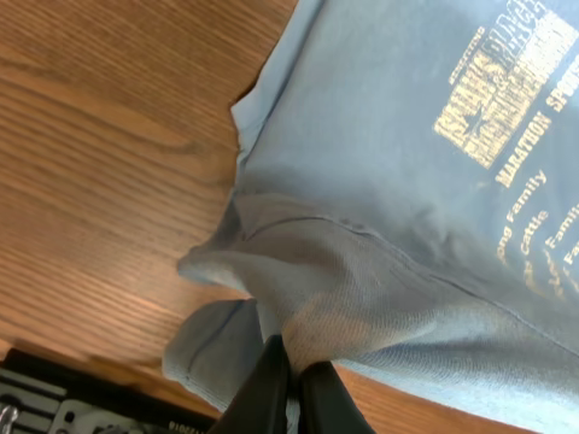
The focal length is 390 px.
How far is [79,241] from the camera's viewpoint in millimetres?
265

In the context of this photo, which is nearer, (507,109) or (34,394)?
(507,109)

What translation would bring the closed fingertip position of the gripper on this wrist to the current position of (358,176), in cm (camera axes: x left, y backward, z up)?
(-4.5, -16.0, 6.0)

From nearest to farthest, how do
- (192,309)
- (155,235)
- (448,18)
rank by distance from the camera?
(448,18) < (155,235) < (192,309)

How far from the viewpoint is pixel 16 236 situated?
262 millimetres

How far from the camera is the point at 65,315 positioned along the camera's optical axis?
285 mm

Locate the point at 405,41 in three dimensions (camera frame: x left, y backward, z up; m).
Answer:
(-0.068, -0.228, 0.103)

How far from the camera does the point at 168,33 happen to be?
0.222m

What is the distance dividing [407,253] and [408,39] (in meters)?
0.137

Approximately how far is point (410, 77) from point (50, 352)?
0.321 meters

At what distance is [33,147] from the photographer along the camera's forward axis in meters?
0.242

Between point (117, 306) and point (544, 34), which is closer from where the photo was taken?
point (544, 34)

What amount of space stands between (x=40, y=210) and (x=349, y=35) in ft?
0.733

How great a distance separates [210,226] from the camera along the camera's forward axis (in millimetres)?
264

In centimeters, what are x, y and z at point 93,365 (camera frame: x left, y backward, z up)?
(15.1, -30.1, -11.5)

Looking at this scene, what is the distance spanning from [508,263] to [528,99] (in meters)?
0.115

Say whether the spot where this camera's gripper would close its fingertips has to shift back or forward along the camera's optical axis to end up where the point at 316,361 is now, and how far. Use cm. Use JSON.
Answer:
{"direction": "back", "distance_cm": 1.7}

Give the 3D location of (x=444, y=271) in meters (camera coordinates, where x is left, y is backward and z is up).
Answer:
(-0.111, -0.278, -0.039)

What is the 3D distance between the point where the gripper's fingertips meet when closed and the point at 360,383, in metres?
0.252

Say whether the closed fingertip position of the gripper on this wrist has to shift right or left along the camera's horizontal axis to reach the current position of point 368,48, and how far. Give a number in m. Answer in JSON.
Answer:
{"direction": "right", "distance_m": 0.046}

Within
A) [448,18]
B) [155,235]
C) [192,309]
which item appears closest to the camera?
[448,18]

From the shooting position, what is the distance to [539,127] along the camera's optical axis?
0.814 ft

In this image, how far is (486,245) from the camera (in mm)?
276

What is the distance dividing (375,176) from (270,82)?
3.50 inches

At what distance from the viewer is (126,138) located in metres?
0.242

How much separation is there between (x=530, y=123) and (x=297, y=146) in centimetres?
15.0
